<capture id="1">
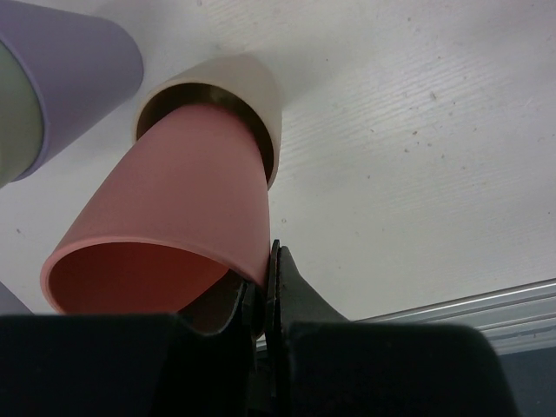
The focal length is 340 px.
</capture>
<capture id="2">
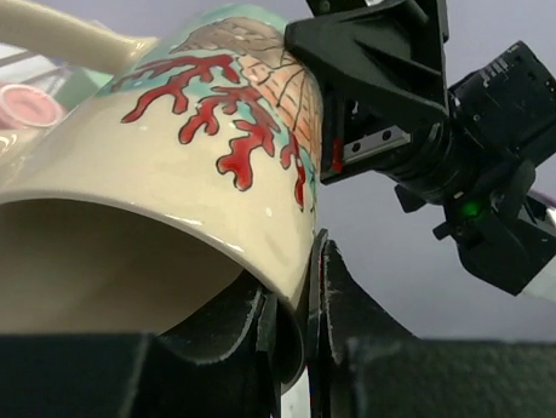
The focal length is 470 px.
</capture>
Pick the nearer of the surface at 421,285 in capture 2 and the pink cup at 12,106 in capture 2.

pink cup at 12,106 in capture 2

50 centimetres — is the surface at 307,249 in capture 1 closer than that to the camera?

yes

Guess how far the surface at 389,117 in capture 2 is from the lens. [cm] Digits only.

20.1

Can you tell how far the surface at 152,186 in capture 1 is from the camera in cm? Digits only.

11.0

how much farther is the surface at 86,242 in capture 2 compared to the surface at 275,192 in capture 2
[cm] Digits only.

3.1

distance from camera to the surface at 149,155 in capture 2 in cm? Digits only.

11.5

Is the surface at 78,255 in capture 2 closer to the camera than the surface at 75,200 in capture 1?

yes

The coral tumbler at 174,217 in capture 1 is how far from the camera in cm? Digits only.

10.1

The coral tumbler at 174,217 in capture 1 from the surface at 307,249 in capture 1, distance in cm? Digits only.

24.3

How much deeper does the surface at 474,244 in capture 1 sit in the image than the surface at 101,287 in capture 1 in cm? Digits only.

18.0

